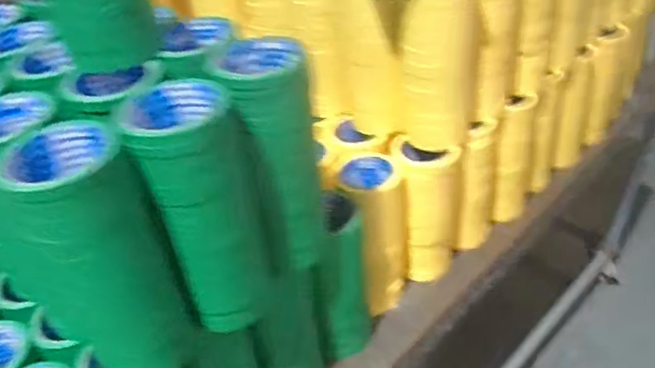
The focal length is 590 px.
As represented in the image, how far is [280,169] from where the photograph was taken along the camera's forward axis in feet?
1.937

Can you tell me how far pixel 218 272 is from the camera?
0.582 metres

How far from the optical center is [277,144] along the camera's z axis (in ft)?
1.883

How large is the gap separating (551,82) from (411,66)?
32.2 cm

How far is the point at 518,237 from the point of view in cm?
100.6

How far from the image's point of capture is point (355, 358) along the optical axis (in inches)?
33.12

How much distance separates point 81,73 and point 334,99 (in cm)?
42.7

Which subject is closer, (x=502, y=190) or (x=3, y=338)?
(x=3, y=338)

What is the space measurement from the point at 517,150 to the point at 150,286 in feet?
2.226

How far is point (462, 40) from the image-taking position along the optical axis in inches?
30.41

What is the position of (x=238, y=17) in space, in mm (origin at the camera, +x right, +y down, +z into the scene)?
(-145, -270, 962)

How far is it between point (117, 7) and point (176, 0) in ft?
1.454

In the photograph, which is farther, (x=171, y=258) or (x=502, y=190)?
(x=502, y=190)

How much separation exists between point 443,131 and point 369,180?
12.9 centimetres

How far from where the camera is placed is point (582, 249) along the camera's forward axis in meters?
1.795

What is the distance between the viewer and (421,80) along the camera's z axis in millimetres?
816

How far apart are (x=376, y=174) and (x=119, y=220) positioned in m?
0.444

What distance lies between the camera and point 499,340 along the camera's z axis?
5.047 ft

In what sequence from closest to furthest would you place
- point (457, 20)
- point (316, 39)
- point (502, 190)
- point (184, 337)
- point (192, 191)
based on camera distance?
point (192, 191) → point (184, 337) → point (457, 20) → point (316, 39) → point (502, 190)

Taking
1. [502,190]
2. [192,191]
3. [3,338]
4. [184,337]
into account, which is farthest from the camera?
[502,190]

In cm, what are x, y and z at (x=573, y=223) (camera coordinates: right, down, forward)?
(74.8, 12.0, 179.8)

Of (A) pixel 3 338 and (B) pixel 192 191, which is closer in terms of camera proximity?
(B) pixel 192 191

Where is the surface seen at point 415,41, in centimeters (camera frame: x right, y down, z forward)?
(11.7, -18.9, 78.3)
